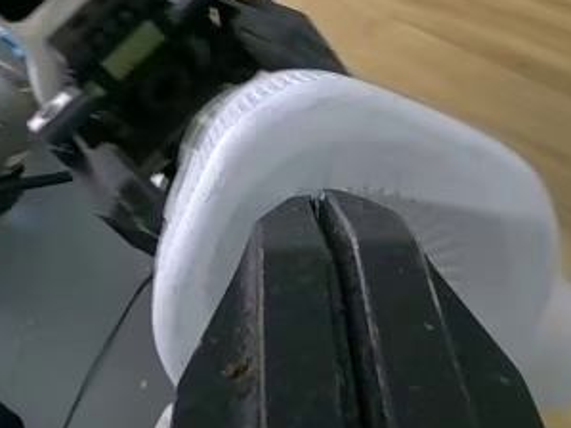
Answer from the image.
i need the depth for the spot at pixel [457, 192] Around 12.0 cm
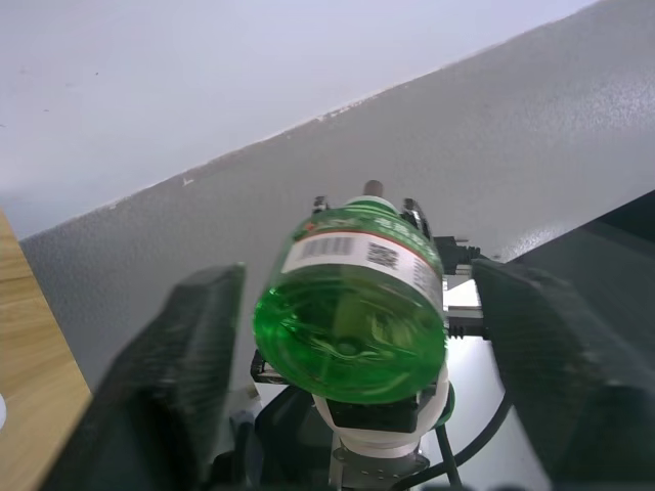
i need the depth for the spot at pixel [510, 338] Around 8.2 cm
